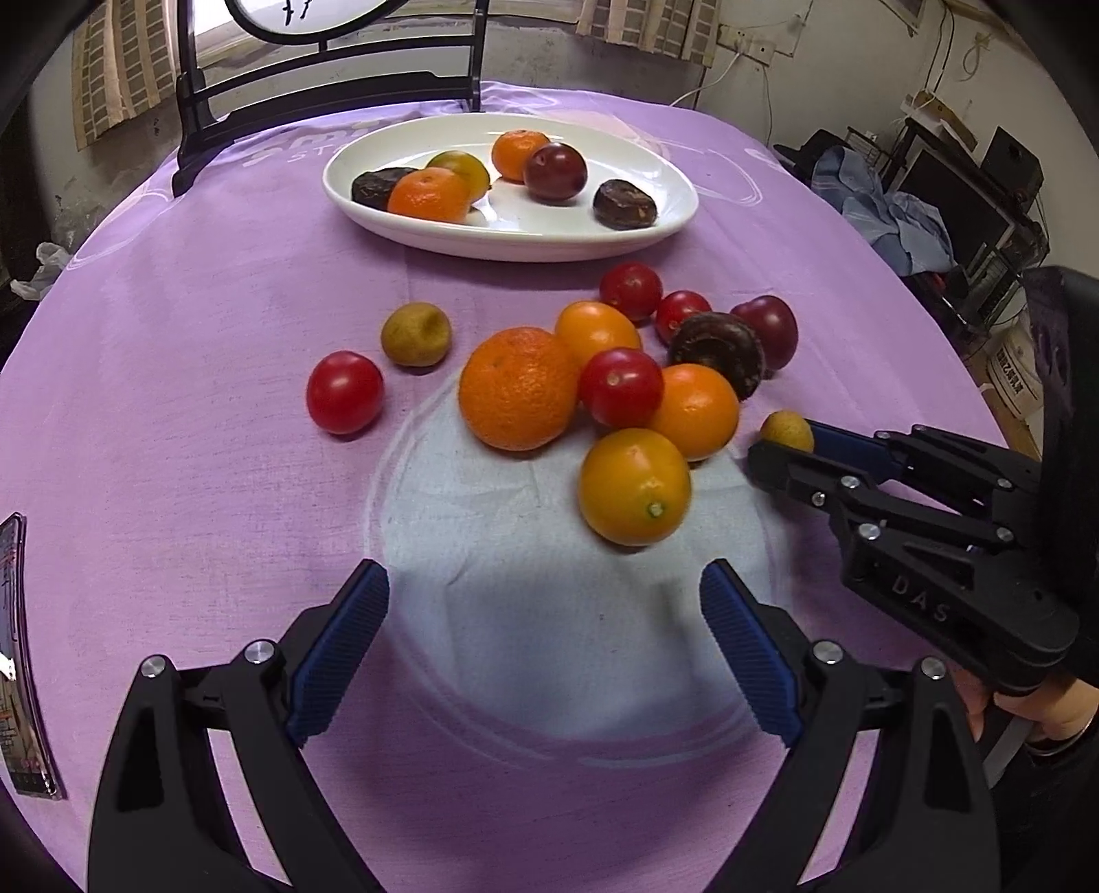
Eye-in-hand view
Query: How broad is the round orange @ x=516, y=385?
A) 2.3 cm
B) 4.0 cm
Result: B
Query: The white plate — depth?
A) 14.9 cm
B) 9.3 cm
C) 23.7 cm
Result: C
